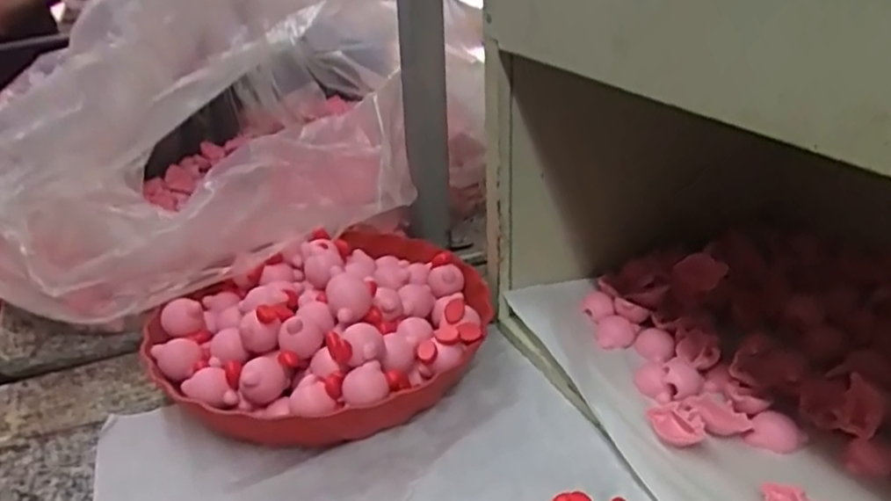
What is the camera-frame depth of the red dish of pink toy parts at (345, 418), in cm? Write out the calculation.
Edges: (175, 403), (482, 277)
Physical span parallel to the image plane ≈ 24.3 cm
Apparent span = √((482 − 175)² + (403 − 277)²) = 332 px
Focal length ≈ 700 px
Depth = focal length × physical span / apparent span = 700 × 24.3 / 332 = 51.2 cm
